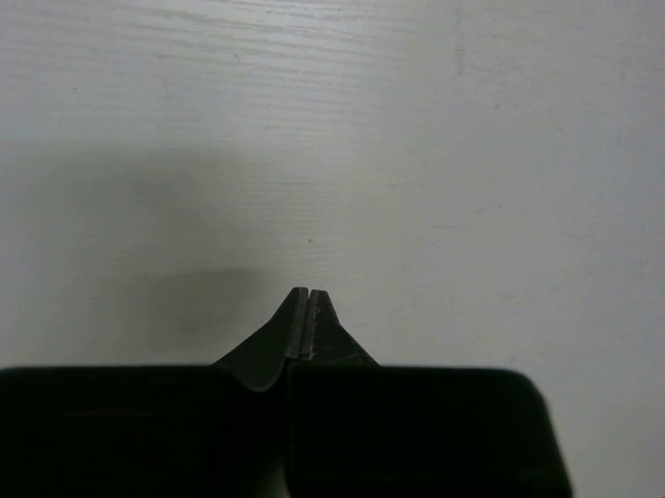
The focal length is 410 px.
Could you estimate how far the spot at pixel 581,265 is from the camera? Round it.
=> 0.26 m
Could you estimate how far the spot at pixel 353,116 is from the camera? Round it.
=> 0.19 m
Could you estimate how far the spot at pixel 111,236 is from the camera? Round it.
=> 0.18 m
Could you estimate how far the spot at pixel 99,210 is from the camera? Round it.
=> 0.17 m
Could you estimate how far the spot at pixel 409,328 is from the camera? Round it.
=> 0.24 m
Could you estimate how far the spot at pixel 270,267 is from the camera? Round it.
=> 0.20 m
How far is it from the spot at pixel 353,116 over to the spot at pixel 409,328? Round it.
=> 0.12 m
